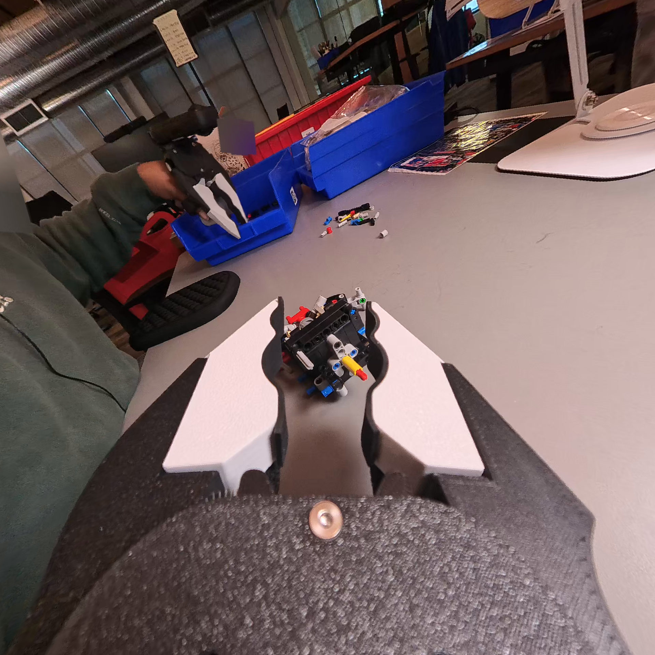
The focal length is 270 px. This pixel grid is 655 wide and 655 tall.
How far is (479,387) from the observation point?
0.168 meters

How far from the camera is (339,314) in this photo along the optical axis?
7.55 inches

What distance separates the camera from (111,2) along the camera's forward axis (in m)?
3.638

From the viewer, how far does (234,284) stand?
41.9cm

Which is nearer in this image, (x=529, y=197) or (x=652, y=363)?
(x=652, y=363)

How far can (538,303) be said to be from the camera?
192 millimetres

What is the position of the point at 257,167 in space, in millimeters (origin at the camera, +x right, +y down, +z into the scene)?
(-177, -407, 699)

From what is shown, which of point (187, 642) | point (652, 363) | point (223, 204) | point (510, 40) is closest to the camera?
point (187, 642)

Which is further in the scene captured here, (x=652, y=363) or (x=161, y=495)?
(x=652, y=363)

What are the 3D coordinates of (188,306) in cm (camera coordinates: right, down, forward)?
(-20.6, -3.1, 40.7)

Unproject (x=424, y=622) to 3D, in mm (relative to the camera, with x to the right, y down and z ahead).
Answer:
(14, 42, 39)

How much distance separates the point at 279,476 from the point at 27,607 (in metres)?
0.170

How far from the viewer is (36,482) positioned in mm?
198

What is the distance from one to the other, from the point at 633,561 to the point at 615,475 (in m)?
0.030

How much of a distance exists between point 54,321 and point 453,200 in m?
0.475

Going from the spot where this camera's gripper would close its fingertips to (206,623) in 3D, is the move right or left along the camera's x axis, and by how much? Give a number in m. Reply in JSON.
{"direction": "left", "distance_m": 0.017}

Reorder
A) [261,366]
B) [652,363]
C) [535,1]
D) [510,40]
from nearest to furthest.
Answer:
[261,366] → [652,363] → [535,1] → [510,40]

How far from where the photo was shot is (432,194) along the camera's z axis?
39.0 centimetres

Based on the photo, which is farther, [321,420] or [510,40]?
[510,40]

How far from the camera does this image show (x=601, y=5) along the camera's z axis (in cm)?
106.4

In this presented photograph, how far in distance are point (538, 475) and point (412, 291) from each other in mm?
209

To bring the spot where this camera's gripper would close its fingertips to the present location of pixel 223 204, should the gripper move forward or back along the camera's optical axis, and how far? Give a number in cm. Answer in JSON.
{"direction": "forward", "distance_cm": 34.9}

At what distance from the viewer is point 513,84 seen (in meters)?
2.775

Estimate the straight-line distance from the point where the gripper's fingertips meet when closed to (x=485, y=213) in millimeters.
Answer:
254

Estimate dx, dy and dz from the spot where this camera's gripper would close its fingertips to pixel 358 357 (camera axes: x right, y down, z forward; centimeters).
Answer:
(2.3, 3.7, 5.4)

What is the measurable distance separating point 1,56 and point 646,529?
6.596 meters

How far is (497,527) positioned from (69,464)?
304 millimetres
